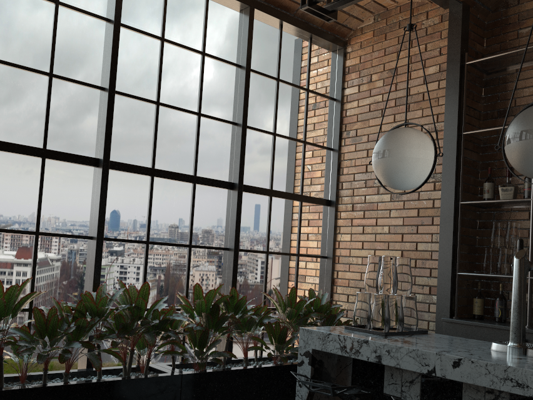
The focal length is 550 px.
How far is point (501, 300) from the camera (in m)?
4.255
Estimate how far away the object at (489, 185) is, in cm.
451.2
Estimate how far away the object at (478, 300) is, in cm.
446.7
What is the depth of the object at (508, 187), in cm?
434.4
